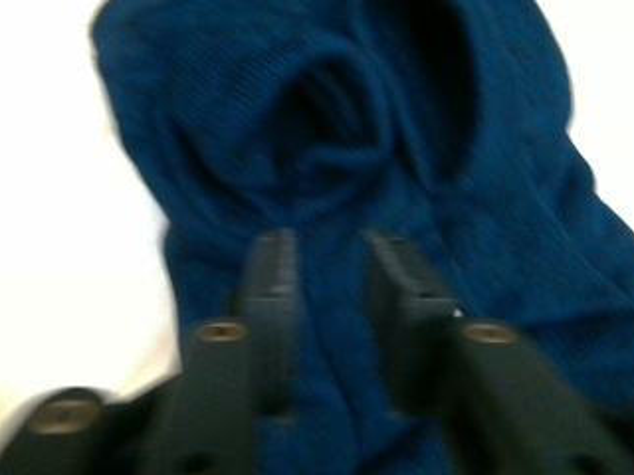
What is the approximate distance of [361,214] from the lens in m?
0.186

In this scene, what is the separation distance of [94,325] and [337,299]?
0.101m

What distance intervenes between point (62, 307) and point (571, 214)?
0.744 ft

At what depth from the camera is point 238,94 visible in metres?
0.167

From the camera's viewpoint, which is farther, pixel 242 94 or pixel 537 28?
pixel 537 28

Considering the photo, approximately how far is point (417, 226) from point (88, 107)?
15.4 cm

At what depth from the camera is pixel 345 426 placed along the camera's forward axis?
0.552ft

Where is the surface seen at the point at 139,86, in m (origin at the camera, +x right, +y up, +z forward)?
(-0.072, 0.062, 0.170)

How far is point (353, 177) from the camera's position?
18.3 cm

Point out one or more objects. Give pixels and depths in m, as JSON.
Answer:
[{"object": "blue cloth", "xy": [466, 198], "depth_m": 0.192}]

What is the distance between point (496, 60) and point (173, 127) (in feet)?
0.472

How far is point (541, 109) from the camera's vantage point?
205 mm

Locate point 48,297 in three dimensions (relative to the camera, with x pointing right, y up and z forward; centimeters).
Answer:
(-11.2, -2.5, 17.2)

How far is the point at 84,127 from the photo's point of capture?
0.183m

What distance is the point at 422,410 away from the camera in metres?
0.081

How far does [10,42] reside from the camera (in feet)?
0.609

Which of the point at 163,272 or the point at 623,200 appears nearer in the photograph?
the point at 163,272
